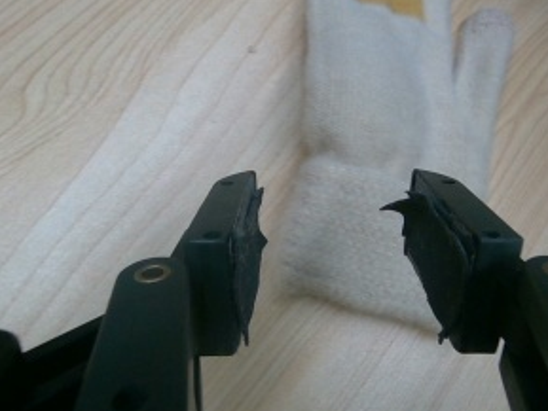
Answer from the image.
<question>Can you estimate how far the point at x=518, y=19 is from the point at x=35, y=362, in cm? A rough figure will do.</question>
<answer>26 centimetres</answer>
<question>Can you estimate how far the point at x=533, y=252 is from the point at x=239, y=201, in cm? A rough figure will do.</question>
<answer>14 centimetres</answer>
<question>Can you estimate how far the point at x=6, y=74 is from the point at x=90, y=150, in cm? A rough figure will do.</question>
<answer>5 centimetres</answer>
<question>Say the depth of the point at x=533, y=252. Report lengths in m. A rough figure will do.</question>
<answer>0.17 metres</answer>
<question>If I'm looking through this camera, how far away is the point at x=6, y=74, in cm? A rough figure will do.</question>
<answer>17 centimetres</answer>
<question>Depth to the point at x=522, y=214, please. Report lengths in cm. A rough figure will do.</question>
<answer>17 centimetres</answer>
